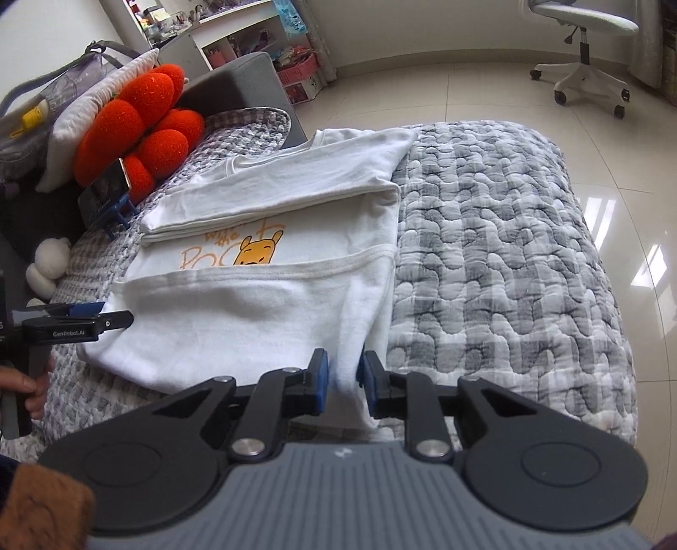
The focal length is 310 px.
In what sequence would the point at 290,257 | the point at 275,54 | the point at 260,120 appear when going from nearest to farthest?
1. the point at 290,257
2. the point at 260,120
3. the point at 275,54

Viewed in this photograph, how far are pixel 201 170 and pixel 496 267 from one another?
1.816 ft

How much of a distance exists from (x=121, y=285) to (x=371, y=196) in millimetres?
310

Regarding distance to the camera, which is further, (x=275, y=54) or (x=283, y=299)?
(x=275, y=54)

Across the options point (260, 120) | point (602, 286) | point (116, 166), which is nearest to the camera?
point (602, 286)

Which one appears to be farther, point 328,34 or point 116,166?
point 328,34

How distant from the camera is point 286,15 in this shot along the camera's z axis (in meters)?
1.257

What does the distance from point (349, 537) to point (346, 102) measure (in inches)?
72.62

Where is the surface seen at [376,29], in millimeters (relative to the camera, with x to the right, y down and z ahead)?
(233, -1614, 1539)

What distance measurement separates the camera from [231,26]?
1.033 m

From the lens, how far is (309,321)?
207 millimetres

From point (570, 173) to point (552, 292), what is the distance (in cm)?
89.2

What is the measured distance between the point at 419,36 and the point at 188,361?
7.056 ft

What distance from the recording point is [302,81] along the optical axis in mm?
1668

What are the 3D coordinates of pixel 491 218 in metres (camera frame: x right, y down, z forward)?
(0.122, -0.050, 0.231)

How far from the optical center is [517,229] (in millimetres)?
214

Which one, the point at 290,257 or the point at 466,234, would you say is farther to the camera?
the point at 290,257

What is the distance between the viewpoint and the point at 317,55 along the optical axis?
1681 millimetres

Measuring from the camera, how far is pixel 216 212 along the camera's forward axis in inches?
13.94

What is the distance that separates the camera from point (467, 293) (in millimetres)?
198

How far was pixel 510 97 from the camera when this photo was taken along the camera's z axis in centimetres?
112.2

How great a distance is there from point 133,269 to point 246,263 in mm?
204

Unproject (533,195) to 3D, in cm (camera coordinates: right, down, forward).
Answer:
(16.7, -7.4, 22.8)
